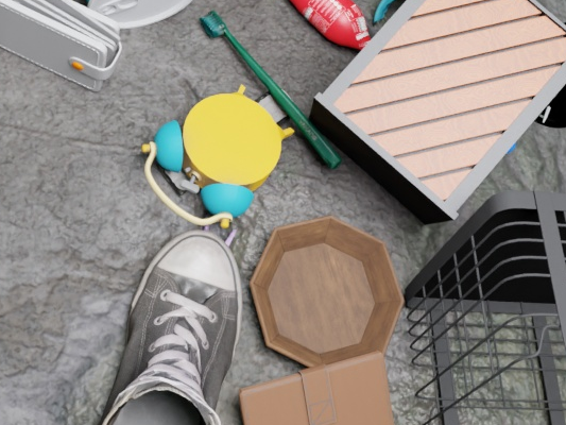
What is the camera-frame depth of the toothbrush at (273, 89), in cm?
86.1
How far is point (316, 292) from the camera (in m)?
0.80
